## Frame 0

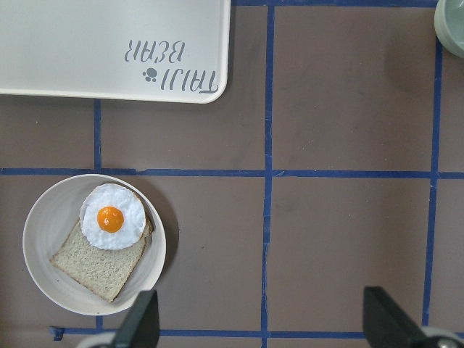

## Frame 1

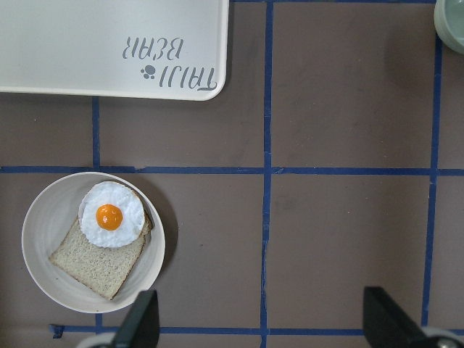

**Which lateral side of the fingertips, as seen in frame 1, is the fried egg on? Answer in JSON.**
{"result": "left"}

